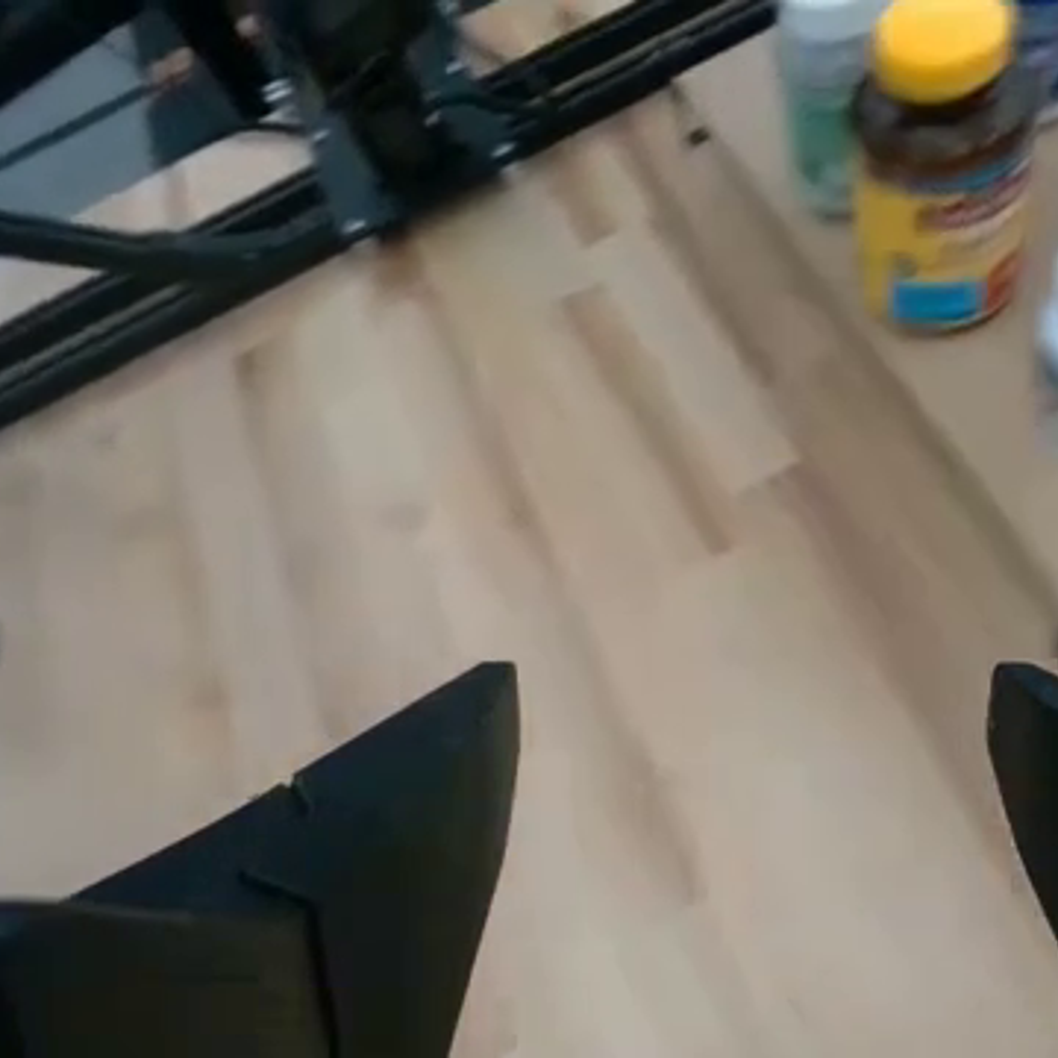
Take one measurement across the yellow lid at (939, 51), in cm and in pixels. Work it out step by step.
Real size ~ 4.7 cm
Endpoints: (874, 51), (1009, 51)
Size in the image = 1009 - 874 = 135 px
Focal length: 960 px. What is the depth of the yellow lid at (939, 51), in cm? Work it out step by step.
Distance from the camera = focal length * real size / size in the image = 960 * 4.7 / 135 = 33.4 cm
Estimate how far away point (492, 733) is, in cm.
9.2
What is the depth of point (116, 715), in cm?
50.1
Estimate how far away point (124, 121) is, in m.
0.791
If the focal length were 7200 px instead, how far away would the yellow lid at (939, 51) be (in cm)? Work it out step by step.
Distance from the camera = focal length * real size / size in the image = 7200 * 4.7 / 135 = 250.7 cm
